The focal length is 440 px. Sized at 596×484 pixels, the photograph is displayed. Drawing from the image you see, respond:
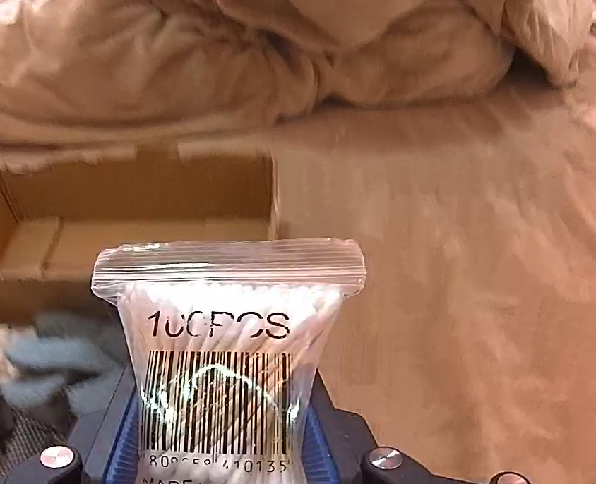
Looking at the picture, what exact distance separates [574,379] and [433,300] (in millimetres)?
130

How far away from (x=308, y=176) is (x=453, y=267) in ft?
0.530

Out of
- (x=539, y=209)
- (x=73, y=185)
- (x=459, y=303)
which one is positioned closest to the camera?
(x=459, y=303)

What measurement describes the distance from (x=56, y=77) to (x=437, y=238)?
0.426m

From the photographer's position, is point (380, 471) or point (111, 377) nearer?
point (380, 471)

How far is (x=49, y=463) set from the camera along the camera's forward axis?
0.215 feet

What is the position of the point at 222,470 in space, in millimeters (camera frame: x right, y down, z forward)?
(-17, 55, 93)

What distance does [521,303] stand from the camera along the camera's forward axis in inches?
12.28

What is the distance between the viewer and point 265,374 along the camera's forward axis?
0.331 ft

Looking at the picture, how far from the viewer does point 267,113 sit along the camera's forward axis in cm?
47.1

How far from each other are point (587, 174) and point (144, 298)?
50.9cm

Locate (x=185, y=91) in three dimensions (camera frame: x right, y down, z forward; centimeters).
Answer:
(-11.9, -16.7, 44.6)

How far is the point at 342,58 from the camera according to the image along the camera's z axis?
46.0 centimetres

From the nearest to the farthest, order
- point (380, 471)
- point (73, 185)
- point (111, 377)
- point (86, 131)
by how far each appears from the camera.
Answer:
point (380, 471) < point (111, 377) < point (73, 185) < point (86, 131)

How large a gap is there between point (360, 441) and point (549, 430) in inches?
9.32

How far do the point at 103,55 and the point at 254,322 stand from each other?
0.412m

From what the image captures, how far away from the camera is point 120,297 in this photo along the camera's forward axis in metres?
0.117

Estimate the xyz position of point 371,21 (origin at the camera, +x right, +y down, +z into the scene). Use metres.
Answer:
(0.081, -0.217, 0.390)

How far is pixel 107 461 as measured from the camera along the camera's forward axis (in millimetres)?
70

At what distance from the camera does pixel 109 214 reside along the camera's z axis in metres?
0.356

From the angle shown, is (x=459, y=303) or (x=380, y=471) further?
(x=459, y=303)

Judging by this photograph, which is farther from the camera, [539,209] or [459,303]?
[539,209]

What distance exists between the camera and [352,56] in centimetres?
46.2
